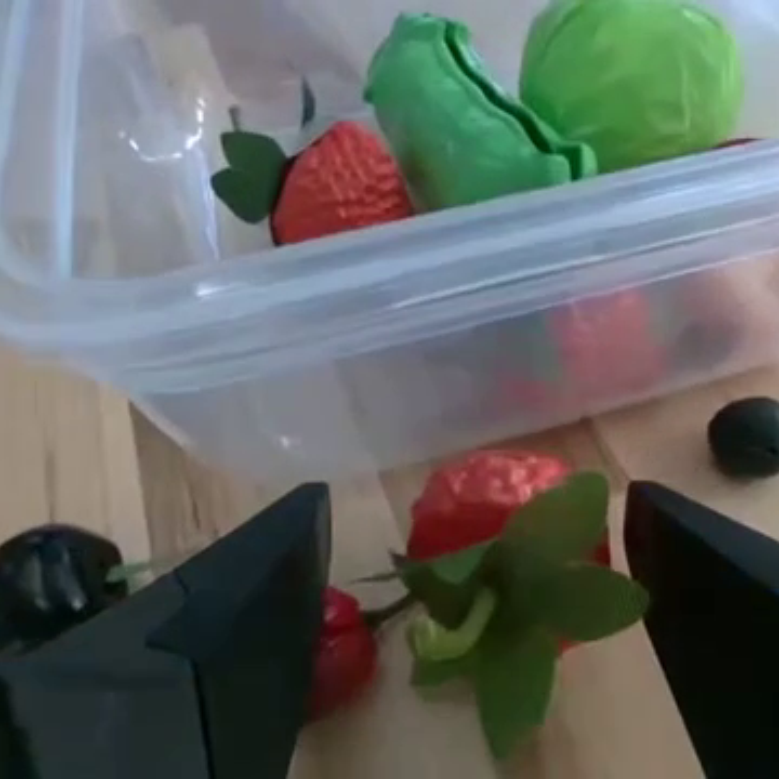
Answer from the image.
Please report the distance between the lens and the strawberry seen at x=498, y=520. (in m) Just the number.

0.106

How much left-right adjustment before the fingers are lined up with the strawberry seen at x=498, y=520 (m)? Just the number. Use signs: + is left.

-0.001

